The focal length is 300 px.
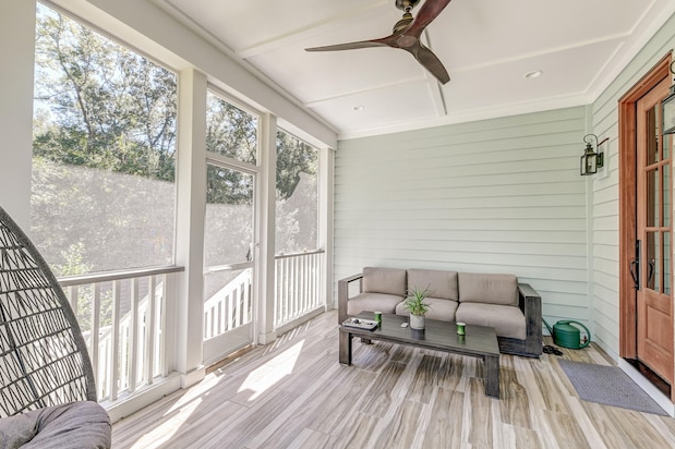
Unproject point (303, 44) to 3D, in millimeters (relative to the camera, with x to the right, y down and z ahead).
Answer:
(-303, -1607, 2641)

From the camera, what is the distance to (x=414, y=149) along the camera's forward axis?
450cm

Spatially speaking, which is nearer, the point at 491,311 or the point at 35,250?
the point at 35,250

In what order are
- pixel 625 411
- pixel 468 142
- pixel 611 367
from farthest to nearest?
pixel 468 142
pixel 611 367
pixel 625 411

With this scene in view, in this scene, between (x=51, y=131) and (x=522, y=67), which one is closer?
(x=51, y=131)

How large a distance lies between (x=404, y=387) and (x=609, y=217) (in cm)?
278

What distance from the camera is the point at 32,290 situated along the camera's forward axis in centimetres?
121

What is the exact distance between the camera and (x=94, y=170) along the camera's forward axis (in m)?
1.97

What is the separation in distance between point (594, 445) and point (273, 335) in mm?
2871

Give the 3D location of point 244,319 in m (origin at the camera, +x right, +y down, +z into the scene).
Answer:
(-1.03, 1.06, 3.27)

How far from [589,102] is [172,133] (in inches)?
180

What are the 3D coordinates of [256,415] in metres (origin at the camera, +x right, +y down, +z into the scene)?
(-0.57, 1.35, 2.07)

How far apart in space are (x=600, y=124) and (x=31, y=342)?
4.98 metres

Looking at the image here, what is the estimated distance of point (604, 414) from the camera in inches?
84.6

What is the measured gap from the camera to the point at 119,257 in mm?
2111

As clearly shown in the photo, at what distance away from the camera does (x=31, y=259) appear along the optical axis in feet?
4.06

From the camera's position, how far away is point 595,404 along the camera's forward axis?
2.27 metres

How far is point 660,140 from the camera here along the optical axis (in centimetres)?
244

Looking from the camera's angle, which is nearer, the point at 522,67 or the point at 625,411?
the point at 625,411

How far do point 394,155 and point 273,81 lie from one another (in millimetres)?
2151

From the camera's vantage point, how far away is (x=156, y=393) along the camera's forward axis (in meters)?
2.23

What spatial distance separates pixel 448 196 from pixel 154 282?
146 inches

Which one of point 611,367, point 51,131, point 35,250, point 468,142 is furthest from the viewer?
point 468,142
